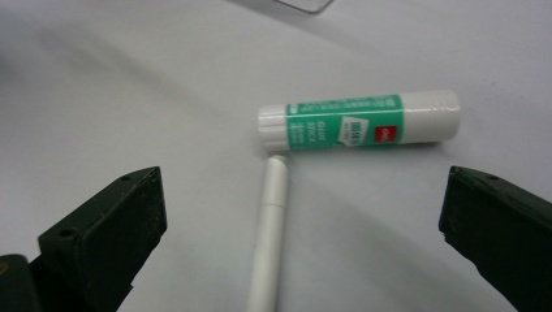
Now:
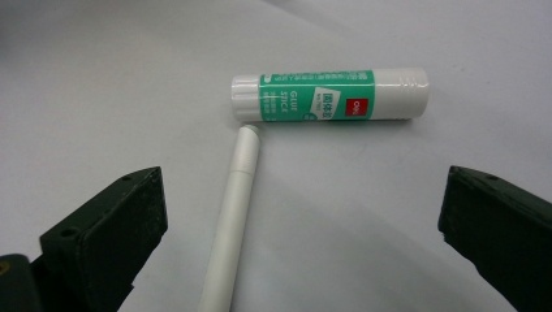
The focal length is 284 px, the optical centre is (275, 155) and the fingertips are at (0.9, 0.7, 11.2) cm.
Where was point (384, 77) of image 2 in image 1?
[413, 102]
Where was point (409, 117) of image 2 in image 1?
[440, 140]
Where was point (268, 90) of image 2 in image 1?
[295, 121]
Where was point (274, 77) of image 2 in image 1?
[300, 107]
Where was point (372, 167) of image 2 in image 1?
[405, 193]
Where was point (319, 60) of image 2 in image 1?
[344, 83]
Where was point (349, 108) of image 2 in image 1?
[378, 135]
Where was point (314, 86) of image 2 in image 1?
[341, 115]
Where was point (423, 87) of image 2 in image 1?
[454, 111]
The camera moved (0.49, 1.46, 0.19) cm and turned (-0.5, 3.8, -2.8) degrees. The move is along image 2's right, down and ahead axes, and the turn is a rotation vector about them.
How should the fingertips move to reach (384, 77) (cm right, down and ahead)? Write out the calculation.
In image 1: (413, 102)
Lens distortion: small
Without the rotation = (413, 102) rotated by (0.5, -3.8, 2.8) degrees = (393, 107)
Shift in y = 107 - 77 = 30 px
Pixels from centre = 107 - 155 = -48 px
Depth = (focal length * move down - pixels from centre * move ahead) / shift = (284 * 1.46 - (-48) * 0.19) / 30 = (414.64 - (-9.12)) / 30 = 423.76 / 30 = 14.1 cm
Right of the camera = (x - centre x) * depth / focal length = (384 - 275) * 14.1 / 284 = 5.4 cm
Down from the camera = (y - centre y) * depth / focal length = (77 - 155) * 14.1 / 284 = -3.9 cm
From the fingertips = (right, down, depth) - fingertips = (5.4, -3.9, 14.1) - (0.9, 0.7, 11.2) = (4.5, -4.6, 2.9) cm
Between the fingers? no
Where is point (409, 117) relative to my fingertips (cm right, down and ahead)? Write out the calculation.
In image 1: (440, 140)
Lens distortion: small
Without the rotation = (440, 140) rotated by (0.5, -3.8, 2.8) degrees = (416, 145)
Shift in y = 145 - 117 = 28 px
Pixels from centre = 145 - 155 = -10 px
Depth = (focal length * move down - pixels from centre * move ahead) / shift = (284 * 1.46 - (-10) * 0.19) / 28 = (414.64 - (-1.9)) / 28 = 416.54 / 28 = 14.9 cm
Right of the camera = (x - centre x) * depth / focal length = (409 - 275) * 14.9 / 284 = 7.0 cm
Down from the camera = (y - centre y) * depth / focal length = (117 - 155) * 14.9 / 284 = -2.0 cm
From the fingertips = (right, down, depth) - fingertips = (7.0, -2.0, 14.9) - (0.9, 0.7, 11.2) = (6.1, -2.7, 3.7) cm
Between the fingers? no
